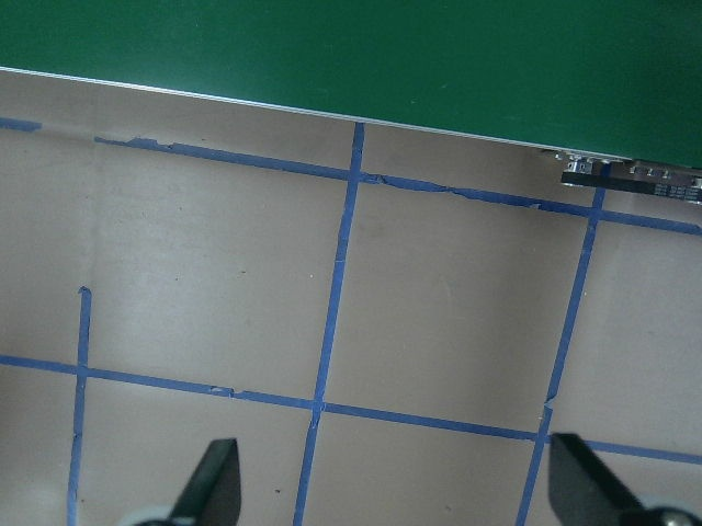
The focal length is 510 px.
- which farther point [509, 111] vs point [369, 496]: point [369, 496]
- foreground pick, point [534, 48] vs point [660, 305]: point [534, 48]
- point [191, 328] camera depth: 522 mm
- est. distance point [534, 48] to point [509, 111]: 52 mm
- point [573, 209] depth: 498 mm
